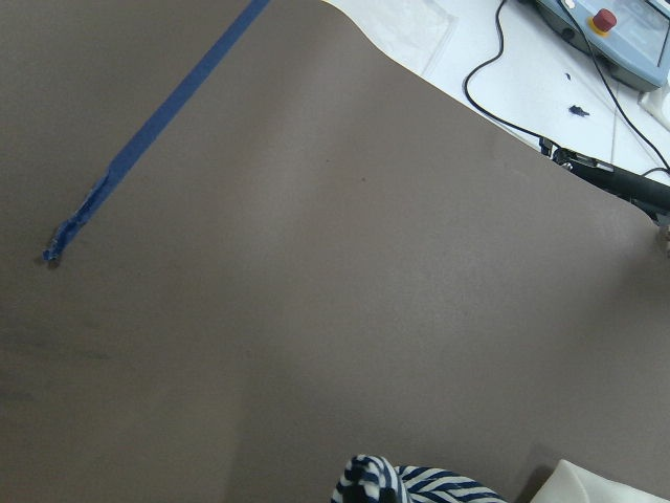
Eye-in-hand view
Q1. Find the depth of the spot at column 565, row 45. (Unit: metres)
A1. 0.680

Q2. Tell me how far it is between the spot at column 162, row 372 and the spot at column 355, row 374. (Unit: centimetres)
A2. 9.7

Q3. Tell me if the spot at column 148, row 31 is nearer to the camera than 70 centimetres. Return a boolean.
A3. true

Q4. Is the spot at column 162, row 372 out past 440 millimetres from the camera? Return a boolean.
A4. false

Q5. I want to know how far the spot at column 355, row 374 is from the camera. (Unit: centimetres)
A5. 25.8

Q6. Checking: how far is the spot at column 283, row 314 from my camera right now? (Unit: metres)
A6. 0.257

